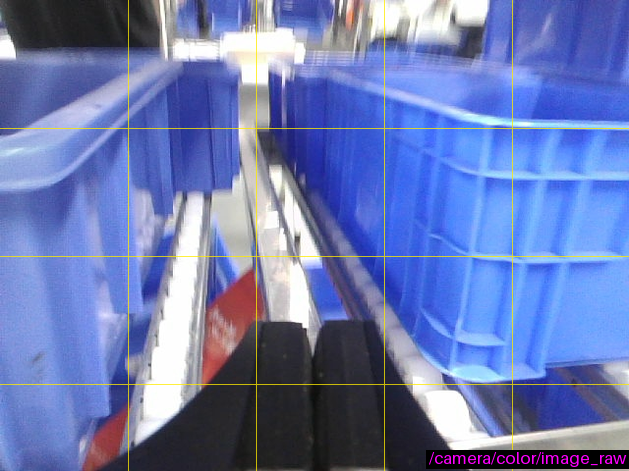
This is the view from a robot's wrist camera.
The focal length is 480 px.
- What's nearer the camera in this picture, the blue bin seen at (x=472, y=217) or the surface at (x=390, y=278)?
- the blue bin seen at (x=472, y=217)
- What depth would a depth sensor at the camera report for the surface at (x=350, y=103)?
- 486 millimeters
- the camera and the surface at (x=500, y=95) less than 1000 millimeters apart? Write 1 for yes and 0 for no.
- 1
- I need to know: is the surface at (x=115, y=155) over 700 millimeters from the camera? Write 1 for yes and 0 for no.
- 0
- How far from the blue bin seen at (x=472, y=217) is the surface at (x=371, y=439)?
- 226 millimeters
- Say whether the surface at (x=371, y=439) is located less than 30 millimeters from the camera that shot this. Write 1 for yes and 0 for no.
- 0
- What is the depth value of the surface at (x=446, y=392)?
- 311 millimeters
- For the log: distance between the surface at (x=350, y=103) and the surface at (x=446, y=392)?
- 289 millimeters
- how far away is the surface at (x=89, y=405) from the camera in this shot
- 251 millimeters
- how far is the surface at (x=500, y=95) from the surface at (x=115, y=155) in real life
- 586 millimeters
